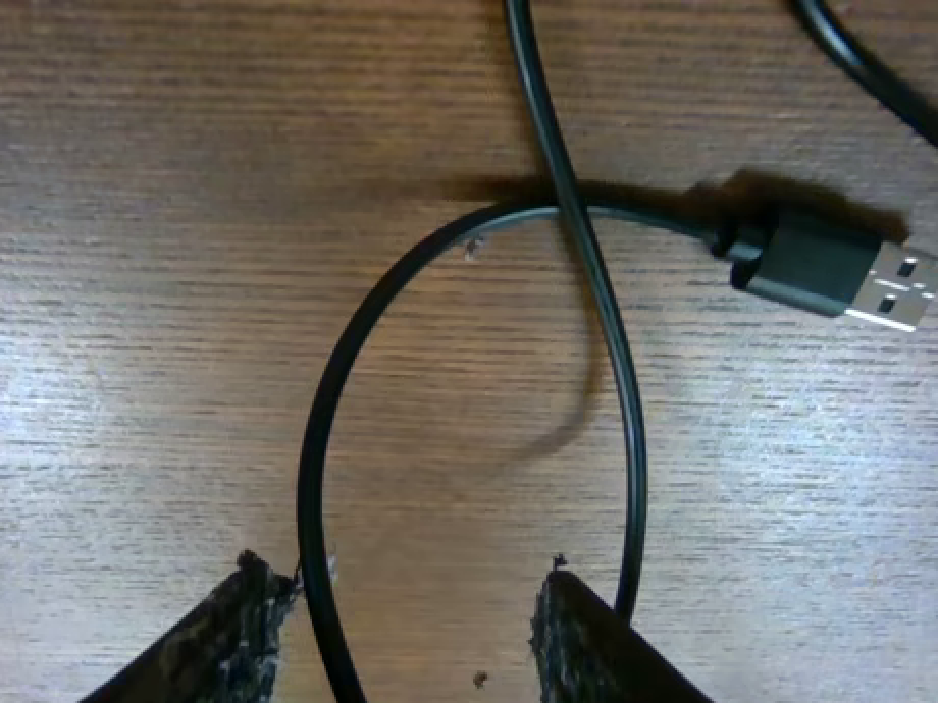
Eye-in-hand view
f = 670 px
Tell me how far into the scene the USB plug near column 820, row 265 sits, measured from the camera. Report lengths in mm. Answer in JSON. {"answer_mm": 105}
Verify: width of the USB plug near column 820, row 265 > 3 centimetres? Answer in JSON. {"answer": false}
